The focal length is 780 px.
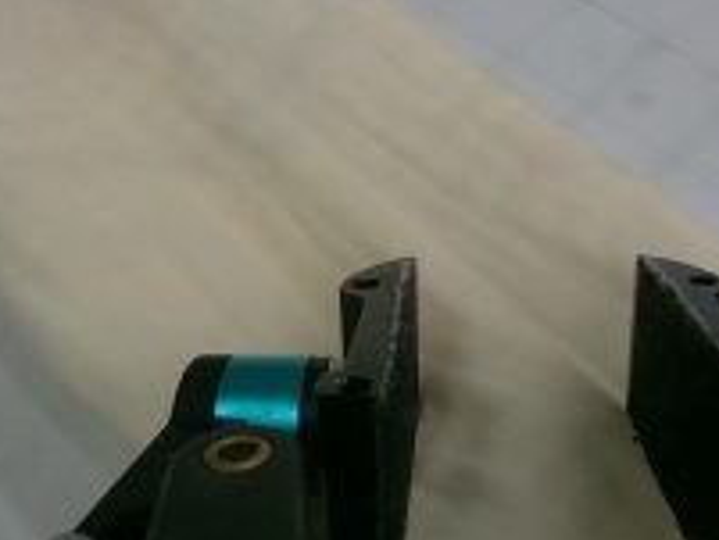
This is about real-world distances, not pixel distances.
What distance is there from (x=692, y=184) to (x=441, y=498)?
0.071m

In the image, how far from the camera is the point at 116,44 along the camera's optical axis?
0.522 feet

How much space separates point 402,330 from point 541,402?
0.038 metres

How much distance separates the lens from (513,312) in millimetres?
122

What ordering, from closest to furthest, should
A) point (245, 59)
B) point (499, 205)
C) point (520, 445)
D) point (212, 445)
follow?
1. point (212, 445)
2. point (520, 445)
3. point (499, 205)
4. point (245, 59)

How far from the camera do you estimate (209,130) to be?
0.146 m

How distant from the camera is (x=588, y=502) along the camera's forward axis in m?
0.104

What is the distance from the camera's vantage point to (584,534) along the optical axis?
4.03 inches

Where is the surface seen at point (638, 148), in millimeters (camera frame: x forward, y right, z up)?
(138, 51, 22)

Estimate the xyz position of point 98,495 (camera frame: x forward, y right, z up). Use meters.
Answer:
(0.112, -0.036, -0.032)

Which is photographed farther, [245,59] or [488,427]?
[245,59]

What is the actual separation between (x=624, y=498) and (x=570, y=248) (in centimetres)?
4.2

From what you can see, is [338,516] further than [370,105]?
No

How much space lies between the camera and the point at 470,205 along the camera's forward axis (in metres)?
0.133

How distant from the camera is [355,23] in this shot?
0.523 ft

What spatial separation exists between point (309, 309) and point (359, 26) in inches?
2.89

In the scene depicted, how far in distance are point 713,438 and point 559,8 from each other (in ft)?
0.368

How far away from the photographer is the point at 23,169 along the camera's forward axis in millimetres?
142

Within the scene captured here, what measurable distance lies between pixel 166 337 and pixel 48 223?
31 millimetres

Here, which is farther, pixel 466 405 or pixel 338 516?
pixel 466 405

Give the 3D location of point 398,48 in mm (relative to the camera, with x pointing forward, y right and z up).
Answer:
(155, 8, 44)

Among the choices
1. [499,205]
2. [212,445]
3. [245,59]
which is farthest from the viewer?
[245,59]

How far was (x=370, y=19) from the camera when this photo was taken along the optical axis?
160 millimetres
